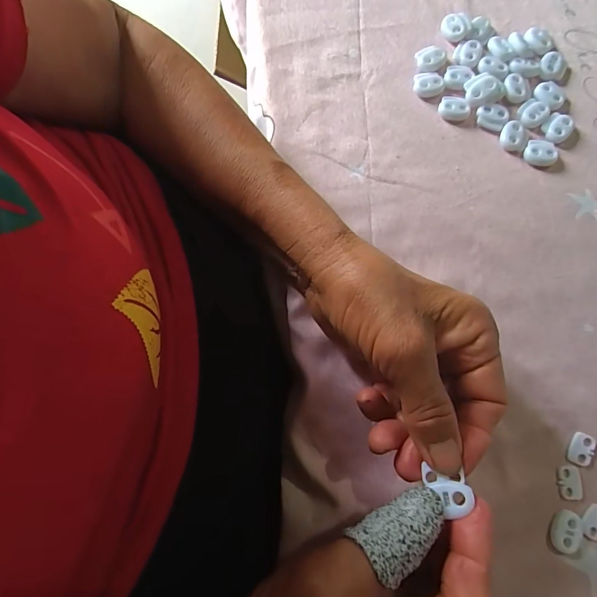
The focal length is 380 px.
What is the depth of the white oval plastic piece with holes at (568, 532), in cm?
21.8
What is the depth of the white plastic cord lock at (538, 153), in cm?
26.7
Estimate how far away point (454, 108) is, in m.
0.270
